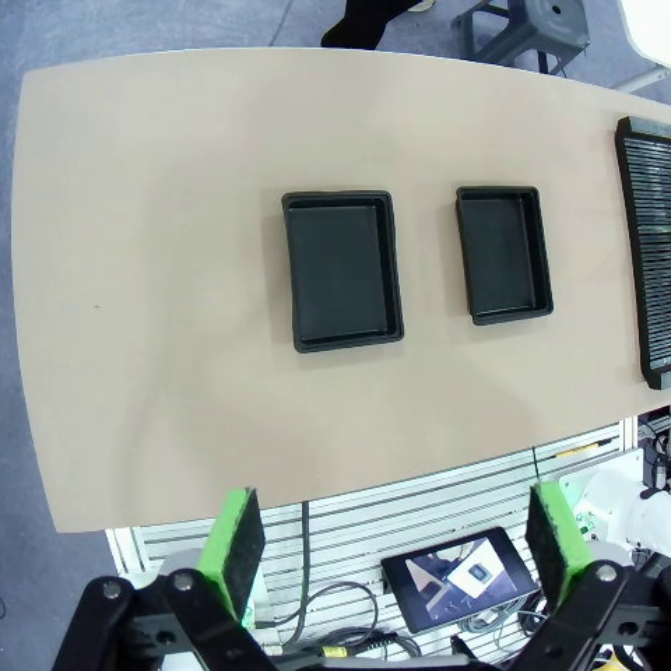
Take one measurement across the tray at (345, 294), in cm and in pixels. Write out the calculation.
Real size ~ 13.1 cm
Edges: (291, 273), (395, 265)
Size in the image = sqrt((395 - 291)**2 + (273 - 265)**2) = 104 px
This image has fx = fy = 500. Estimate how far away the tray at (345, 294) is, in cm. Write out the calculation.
Depth = focal length * real size / size in the image = 500 * 13.1 / 104 = 63.0 cm
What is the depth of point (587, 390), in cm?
77.9
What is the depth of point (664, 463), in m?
2.001
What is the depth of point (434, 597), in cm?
75.8
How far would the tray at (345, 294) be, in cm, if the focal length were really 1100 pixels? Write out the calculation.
Depth = focal length * real size / size in the image = 1100 * 13.1 / 104 = 138.6 cm
